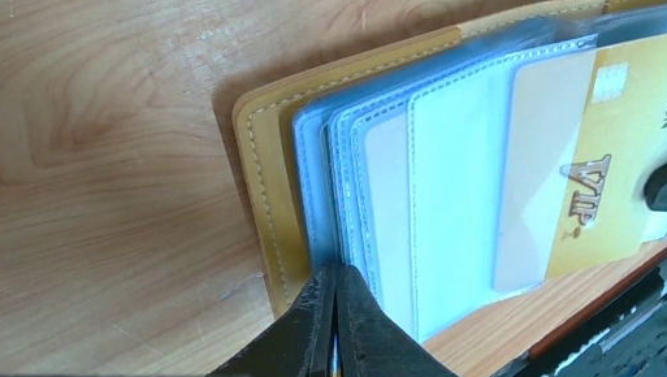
(1) Estimate the true distance between the spot at pixel x=349, y=39 and the spot at pixel x=437, y=116. I need it in inches. Number only.
Solution: 1.1
(2) Estimate the true distance between the spot at pixel x=485, y=104 and the spot at pixel x=576, y=26. I need it in inches. Number only.
Solution: 1.2
(3) Estimate the true distance between the spot at pixel x=17, y=358 and the spot at pixel x=11, y=94. I need it in inches. Number only.
Solution: 2.3
(4) The spot at pixel x=17, y=358: less than 3 inches from camera?
Solution: No.
(5) the spot at pixel x=437, y=116 further than 7 inches from cam
Solution: No.
(6) Is the separation between the spot at pixel x=576, y=26 and the camera under 10 inches?
Solution: Yes.
(7) the depth at the spot at pixel x=11, y=94, in inches? Number only.
Solution: 3.8
(8) Depth reading at the spot at pixel x=44, y=300, in inches? Number only.
Solution: 4.6
